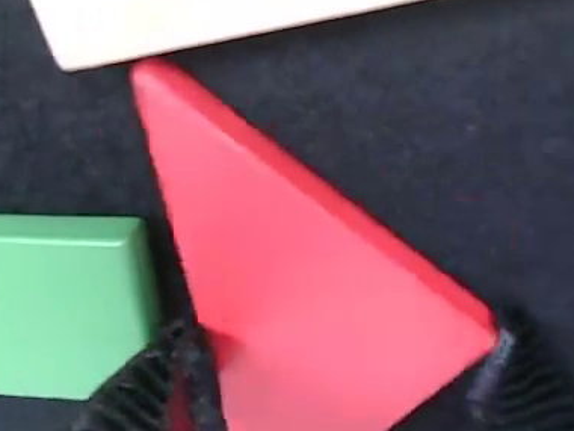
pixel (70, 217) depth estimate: 4.5 in
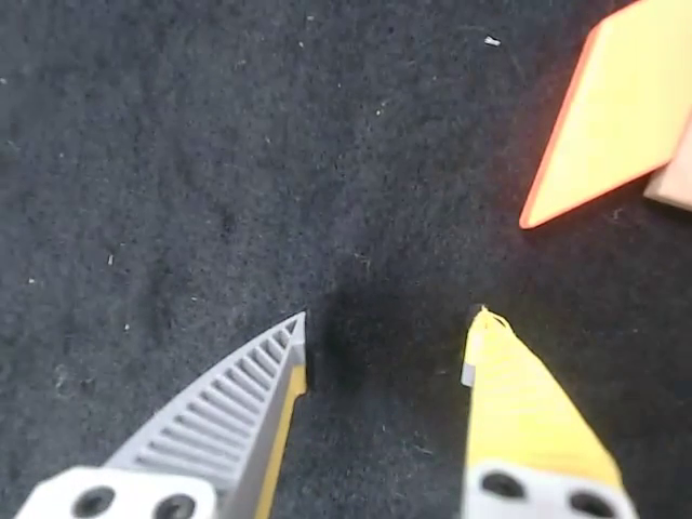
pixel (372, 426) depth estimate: 5.1 in
